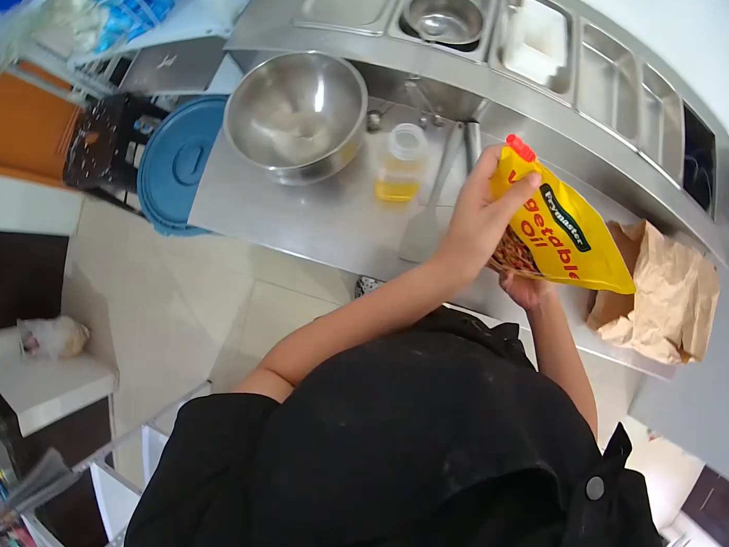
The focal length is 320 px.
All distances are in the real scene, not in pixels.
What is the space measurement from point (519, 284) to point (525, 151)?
0.25m

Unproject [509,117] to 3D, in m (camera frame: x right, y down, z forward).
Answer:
(0.255, -0.282, 0.476)

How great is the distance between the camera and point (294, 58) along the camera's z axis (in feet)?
1.19

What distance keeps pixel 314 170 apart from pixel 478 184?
0.28 m

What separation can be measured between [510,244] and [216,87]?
0.90 meters

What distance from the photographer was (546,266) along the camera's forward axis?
0.926ft

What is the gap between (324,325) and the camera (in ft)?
0.96

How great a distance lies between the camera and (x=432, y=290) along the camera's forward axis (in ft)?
0.86

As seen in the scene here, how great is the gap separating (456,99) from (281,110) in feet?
1.00

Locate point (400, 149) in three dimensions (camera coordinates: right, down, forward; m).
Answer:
(0.038, -0.135, 0.326)

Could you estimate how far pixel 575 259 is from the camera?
0.794 ft

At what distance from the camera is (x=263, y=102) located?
41.7 cm

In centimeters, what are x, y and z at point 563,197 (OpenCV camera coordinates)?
(15.8, -6.4, 21.5)

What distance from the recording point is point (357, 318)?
27.6 cm

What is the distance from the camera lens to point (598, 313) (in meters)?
0.49

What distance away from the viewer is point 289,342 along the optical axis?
306mm
